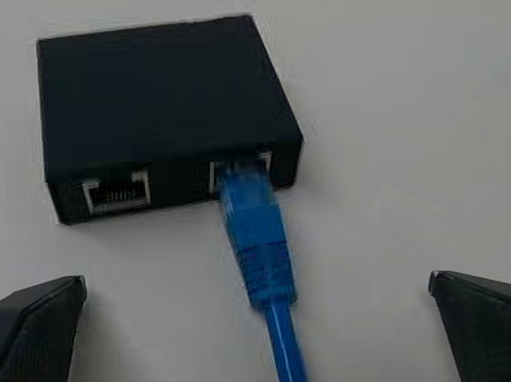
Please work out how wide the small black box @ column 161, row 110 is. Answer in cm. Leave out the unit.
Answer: 5.7
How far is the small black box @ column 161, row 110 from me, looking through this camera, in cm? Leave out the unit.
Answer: 11.7
